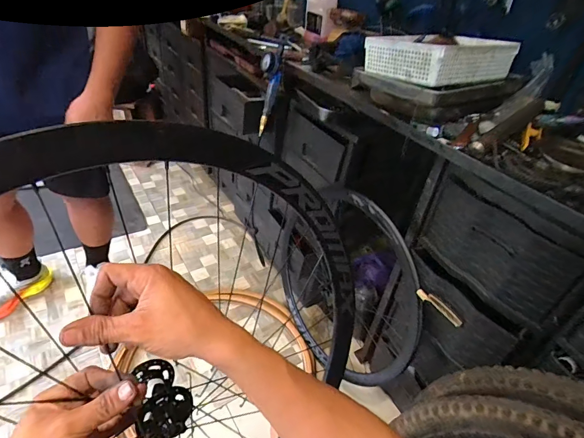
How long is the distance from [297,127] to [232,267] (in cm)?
70.4

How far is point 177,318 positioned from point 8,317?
1.359 metres

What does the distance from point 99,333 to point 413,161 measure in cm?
77.2

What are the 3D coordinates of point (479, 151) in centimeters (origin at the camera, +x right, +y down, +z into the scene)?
(37.8, -13.6, 71.5)

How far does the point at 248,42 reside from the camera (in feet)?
4.622

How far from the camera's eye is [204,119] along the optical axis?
2.111 m

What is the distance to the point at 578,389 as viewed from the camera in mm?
593

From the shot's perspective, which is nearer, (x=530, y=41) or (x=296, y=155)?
(x=530, y=41)

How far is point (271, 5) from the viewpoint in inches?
66.82

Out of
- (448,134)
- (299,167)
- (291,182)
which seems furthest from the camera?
(299,167)

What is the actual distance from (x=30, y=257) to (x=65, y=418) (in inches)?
49.83

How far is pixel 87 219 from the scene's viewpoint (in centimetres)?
125.1

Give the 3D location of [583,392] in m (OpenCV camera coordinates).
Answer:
(0.483, 0.287, 0.586)

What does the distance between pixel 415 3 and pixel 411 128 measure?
1.887ft

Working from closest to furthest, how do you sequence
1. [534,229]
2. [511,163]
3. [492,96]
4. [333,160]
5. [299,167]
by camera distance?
[534,229], [511,163], [492,96], [333,160], [299,167]

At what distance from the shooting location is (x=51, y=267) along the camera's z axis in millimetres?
1463

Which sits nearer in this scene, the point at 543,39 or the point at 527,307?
the point at 527,307

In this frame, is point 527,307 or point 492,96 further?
point 492,96

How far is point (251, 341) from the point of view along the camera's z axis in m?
0.336

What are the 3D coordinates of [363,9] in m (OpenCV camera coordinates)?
(0.259, -0.760, 1.284)

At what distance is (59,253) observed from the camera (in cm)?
147.6

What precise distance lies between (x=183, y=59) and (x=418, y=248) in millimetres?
1855

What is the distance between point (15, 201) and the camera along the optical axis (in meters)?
1.166
